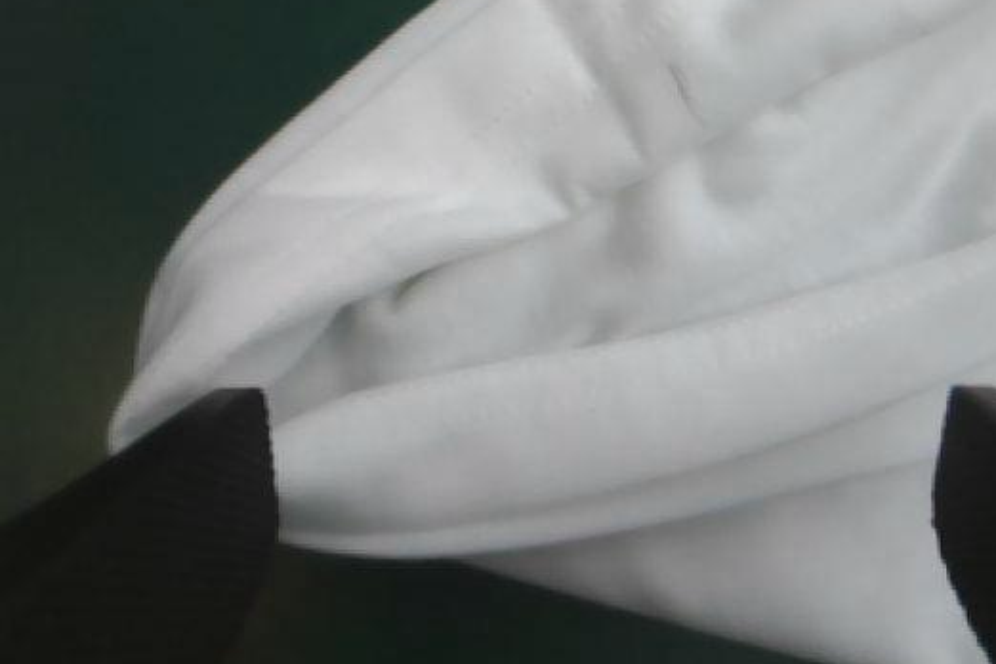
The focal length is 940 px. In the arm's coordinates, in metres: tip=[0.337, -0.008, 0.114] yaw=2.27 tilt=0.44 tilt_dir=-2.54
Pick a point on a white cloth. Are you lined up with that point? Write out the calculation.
White cloth: at (825, 126)
Spot straight below the gripper: (604, 417)
Offset right in the picture ≈ 0.040 m
Offset up in the picture ≈ 0.047 m
Picture right, in the arm's axes = (cos(yaw), sin(yaw)) = (cos(2.27), sin(2.27)) = (-0.644, 0.765)
Picture up, in the arm's axes = (-sin(yaw), cos(yaw)) = (-0.765, -0.644)
Move = offset right × picture right + offset up × picture up = 0.040 × (-0.644, 0.765) + 0.047 × (-0.765, -0.644) = (-0.062, 0.000) m
Goal = tip + move = (0.337, -0.008) + (-0.062, 0.000) = (0.275, -0.008) m
Length of the move = √((-0.062)² + 0.000²) = 0.062 m
Lined up (within 0.02 m)? 0.062 ≥ 0.02, so no
